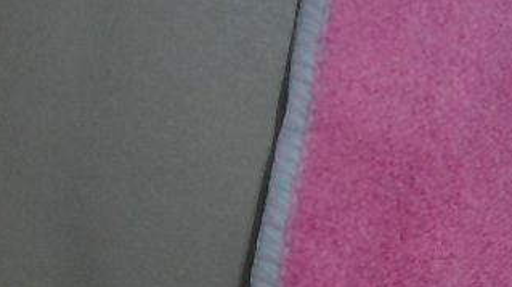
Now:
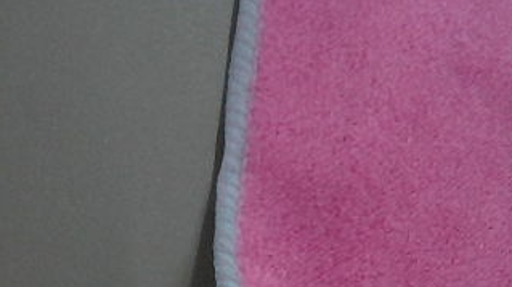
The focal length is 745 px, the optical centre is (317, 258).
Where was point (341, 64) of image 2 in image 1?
[422, 20]
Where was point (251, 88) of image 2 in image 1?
[321, 38]
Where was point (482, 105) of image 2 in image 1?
out of view
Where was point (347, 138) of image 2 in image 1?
[424, 101]
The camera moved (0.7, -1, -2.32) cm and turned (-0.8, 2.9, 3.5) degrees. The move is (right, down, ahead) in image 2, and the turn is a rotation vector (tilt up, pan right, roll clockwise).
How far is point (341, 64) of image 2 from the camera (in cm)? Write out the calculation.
In image 1: (422, 20)
Lens distortion: small
Without the rotation = (422, 20) rotated by (0.8, -2.9, -3.5) degrees = (369, 5)
Disparity in y = 5 − 64 = -59 px
Pixels from centre = 5 − 258 = -253 px
Depth = (focal length × move down − pixels from centre × move ahead) / disparity = (745 × (-1) − (-253) × (-2.32)) / (-59) = (-745 − 586.96) / (-59) = -1331.96 / (-59) = 22.6 cm
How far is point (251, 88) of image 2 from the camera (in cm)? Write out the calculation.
In image 1: (321, 38)
Lens distortion: small
Without the rotation = (321, 38) rotated by (0.8, -2.9, -3.5) degrees = (269, 28)
Disparity in y = 28 − 88 = -60 px
Pixels from centre = 28 − 258 = -230 px
Depth = (focal length × move down − pixels from centre × move ahead) / disparity = (745 × (-1) − (-230) × (-2.32)) / (-60) = (-745 − 533.6) / (-60) = -1278.6 / (-60) = 21.3 cm
